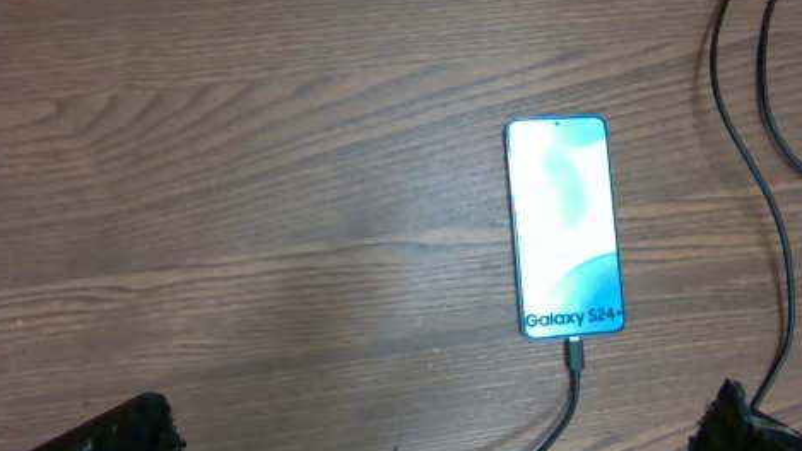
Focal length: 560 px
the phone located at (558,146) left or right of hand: Right
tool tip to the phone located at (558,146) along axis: 12 inches
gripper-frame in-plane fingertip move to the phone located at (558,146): Right by 3 inches, then down by 2 inches
